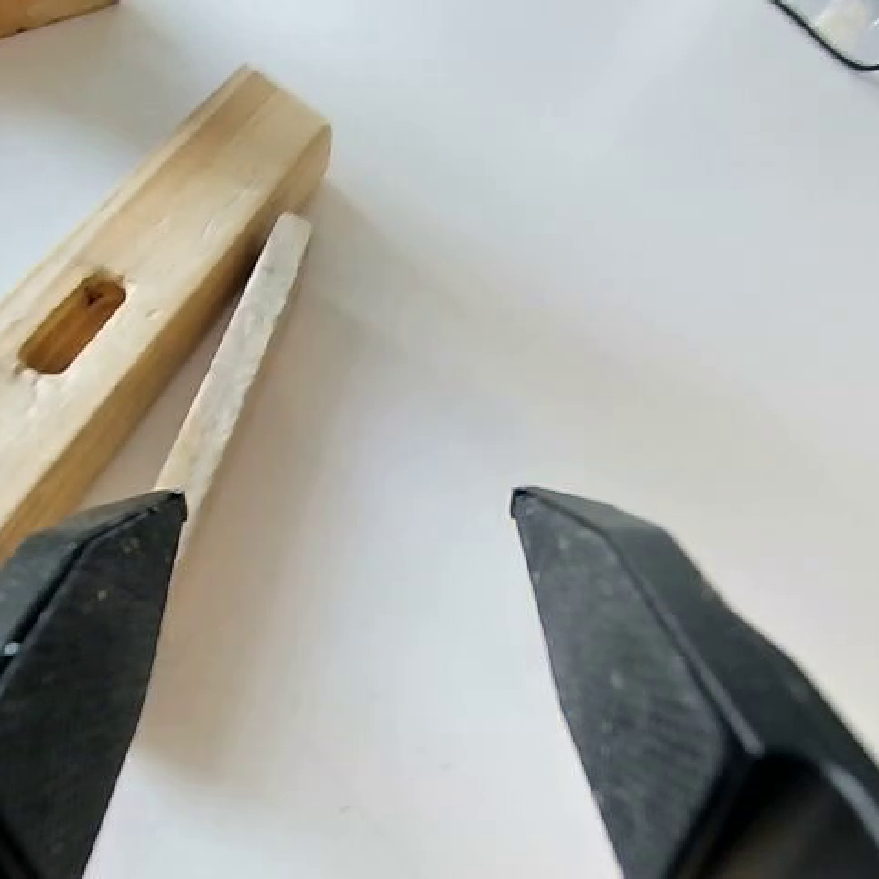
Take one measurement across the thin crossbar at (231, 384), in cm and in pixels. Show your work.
Physical size ≈ 1.1 cm
Edge pixels: (206, 373), (250, 392)
Size in pixels = √((250 − 206)² + (392 − 373)²) = 48 px
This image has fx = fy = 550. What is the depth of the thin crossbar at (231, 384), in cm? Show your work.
Depth = focal length × physical size ÷ size in pixels = 550 × 1.1 ÷ 48 = 12.6 cm
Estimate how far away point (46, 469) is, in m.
0.103
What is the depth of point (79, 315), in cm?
12.0
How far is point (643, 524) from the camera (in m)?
0.074
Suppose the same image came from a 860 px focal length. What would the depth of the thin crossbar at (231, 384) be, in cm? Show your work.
Depth = focal length × physical size ÷ size in pixels = 860 × 1.1 ÷ 48 = 19.7 cm
